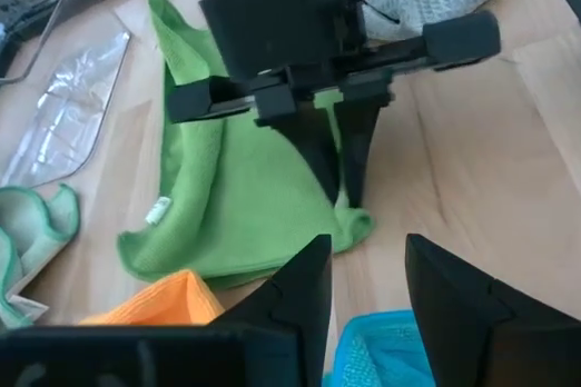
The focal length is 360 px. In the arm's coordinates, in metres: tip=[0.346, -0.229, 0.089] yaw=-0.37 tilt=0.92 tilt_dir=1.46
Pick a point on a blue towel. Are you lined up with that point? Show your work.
Blue towel: at (380, 359)
Where the gripper would land if lowered vertically: (415, 311)
Gap right in the image ≈ -0.017 m
Gap up in the image ≈ -0.024 m
Image right, in the arm's axes = (cos(yaw), sin(yaw)) = (cos(-0.37), sin(-0.37)) = (0.932, -0.362)
Image up, in the arm's axes = (-sin(yaw), cos(yaw)) = (0.362, 0.932)
Move = gap right · image right + gap up · image up = -0.017 · (0.932, -0.362) + (-0.024) · (0.362, 0.932) = (-0.025, -0.016) m
Goal = tip + move = (0.346, -0.229) + (-0.025, -0.016) = (0.321, -0.245) m
Distance to move = √((-0.025)² + (-0.016)²) = 0.030 m
Lined up (within 0.02 m)? 0.030 ≥ 0.02, so no
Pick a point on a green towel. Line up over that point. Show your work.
Green towel: at (250, 209)
Where the gripper would land if lowered vertically: (415, 311)
Gap right in the image ≈ -0.104 m
Gap up in the image ≈ 0.075 m
Image right, in the arm's axes = (cos(yaw), sin(yaw)) = (cos(-0.37), sin(-0.37)) = (0.932, -0.362)
Image up, in the arm's axes = (-sin(yaw), cos(yaw)) = (0.362, 0.932)
Move = gap right · image right + gap up · image up = -0.104 · (0.932, -0.362) + 0.075 · (0.362, 0.932) = (-0.070, 0.108) m
Goal = tip + move = (0.346, -0.229) + (-0.070, 0.108) = (0.276, -0.121) m
Distance to move = √((-0.070)² + 0.108²) = 0.129 m
Lined up before moving (within 0.02 m)? 0.129 ≥ 0.02, so no
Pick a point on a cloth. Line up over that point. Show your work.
Cloth: at (28, 225)
Where the gripper would land if lowered vertically: (415, 311)
Gap right in the image ≈ -0.355 m
Gap up in the image ≈ 0.105 m
Image right, in the arm's axes = (cos(yaw), sin(yaw)) = (cos(-0.37), sin(-0.37)) = (0.932, -0.362)
Image up, in the arm's axes = (-sin(yaw), cos(yaw)) = (0.362, 0.932)
Move = gap right · image right + gap up · image up = -0.355 · (0.932, -0.362) + 0.105 · (0.362, 0.932) = (-0.293, 0.226) m
Goal = tip + move = (0.346, -0.229) + (-0.293, 0.226) = (0.053, -0.003) m
Distance to move = √((-0.293)² + 0.226²) = 0.370 m
Lined up before moving (within 0.02 m)? 0.370 ≥ 0.02, so no
